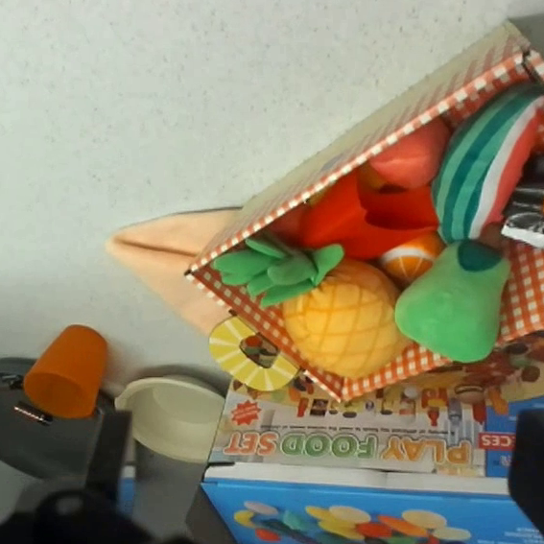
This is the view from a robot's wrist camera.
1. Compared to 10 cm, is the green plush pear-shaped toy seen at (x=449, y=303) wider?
No
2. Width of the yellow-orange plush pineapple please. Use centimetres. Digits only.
8.4
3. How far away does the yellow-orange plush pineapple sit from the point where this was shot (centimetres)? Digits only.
50.9
